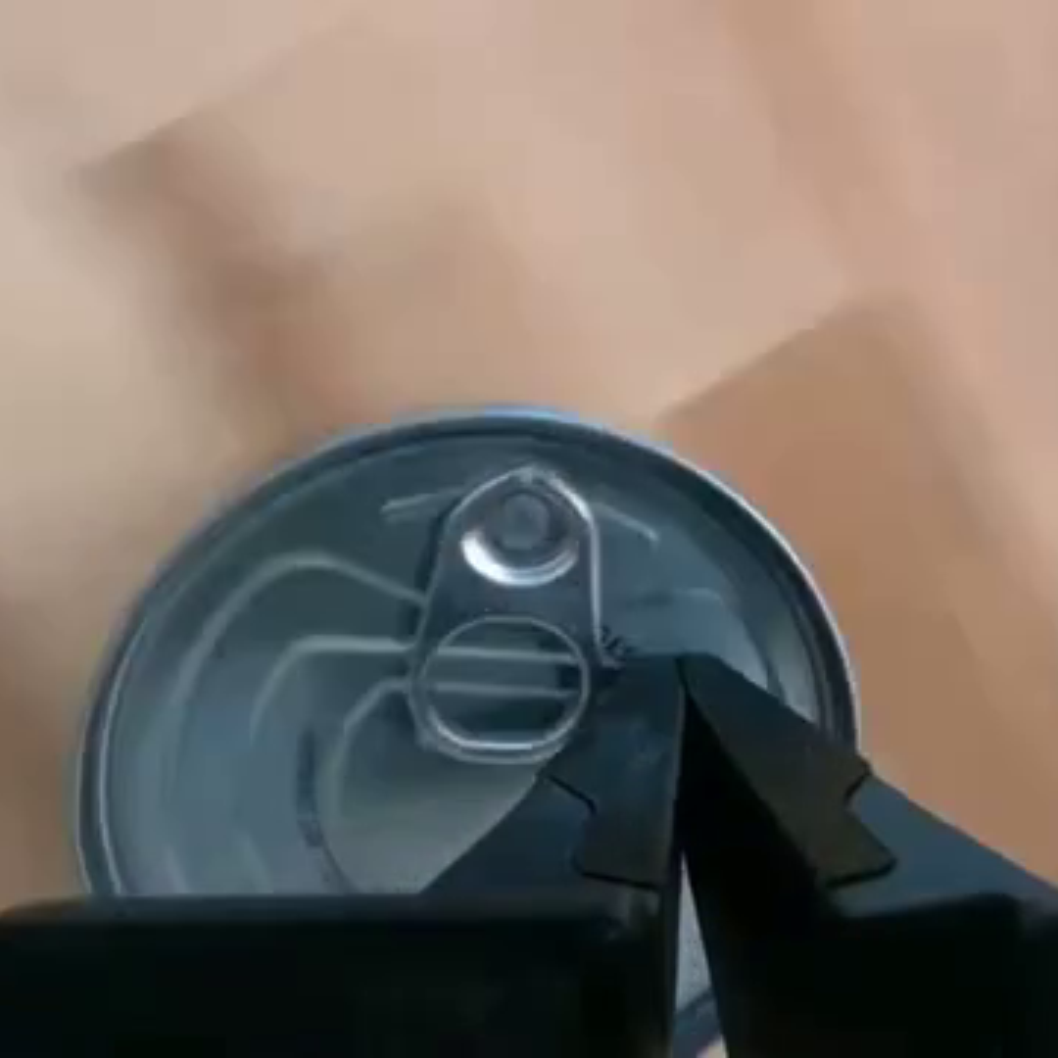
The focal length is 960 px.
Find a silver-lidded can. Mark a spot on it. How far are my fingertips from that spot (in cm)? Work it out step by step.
Where the fingertips would meet: at (691, 694), depth ≈ 10.9 cm
Silver-lidded can: at (386, 621), depth ≈ 11.2 cm
Forward = object depth − fingertip depth = 11.2 − 10.9 = 0.3 cm
Right of the fingertips ≈ -3.5 cm
Down from the fingertips ≈ -0.8 cm
Distance = √(forward² + right² + down²) = √(0.3² + (-3.5)² + (-0.8)²) = 3.6 cm
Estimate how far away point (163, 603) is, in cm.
10.7
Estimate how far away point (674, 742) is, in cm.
8.2
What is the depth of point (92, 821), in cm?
11.2
